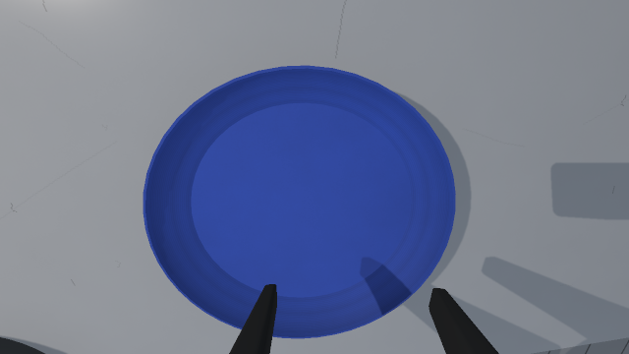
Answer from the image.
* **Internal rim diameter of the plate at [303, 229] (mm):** 149 millimetres
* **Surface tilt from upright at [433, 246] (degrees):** 41°
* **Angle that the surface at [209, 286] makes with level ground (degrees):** 41°
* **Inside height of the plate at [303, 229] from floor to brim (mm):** 15 millimetres
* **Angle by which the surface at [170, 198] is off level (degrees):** 41°
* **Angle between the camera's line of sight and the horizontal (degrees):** 67°
